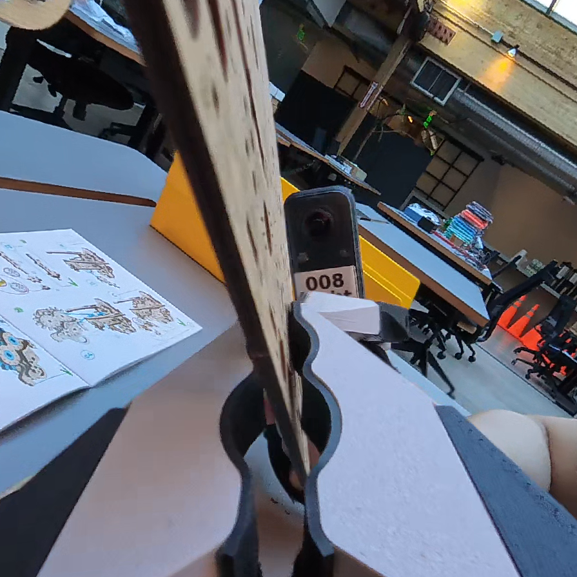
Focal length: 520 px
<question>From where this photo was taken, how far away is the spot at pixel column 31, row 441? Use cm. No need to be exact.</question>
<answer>Roughly 23 centimeters from the viewpoint.</answer>
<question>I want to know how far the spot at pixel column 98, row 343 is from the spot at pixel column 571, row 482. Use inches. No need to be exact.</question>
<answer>It's about 16 inches.</answer>
